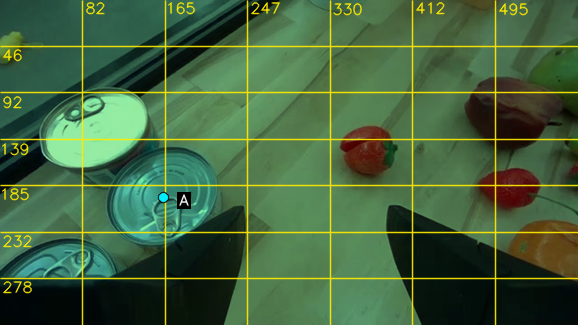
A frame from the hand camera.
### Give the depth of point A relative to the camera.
23.0 centimetres or so.

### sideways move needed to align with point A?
11.2 centimetres left, approximately.

